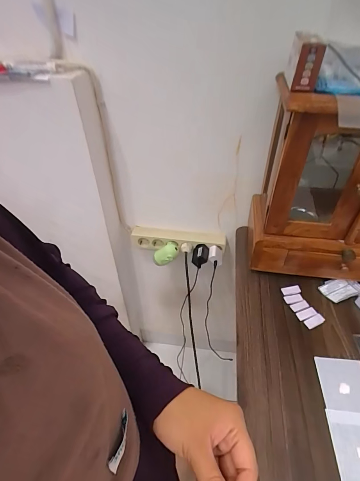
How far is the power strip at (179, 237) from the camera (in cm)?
88.4
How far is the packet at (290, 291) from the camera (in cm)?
65.5
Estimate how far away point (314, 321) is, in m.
0.591
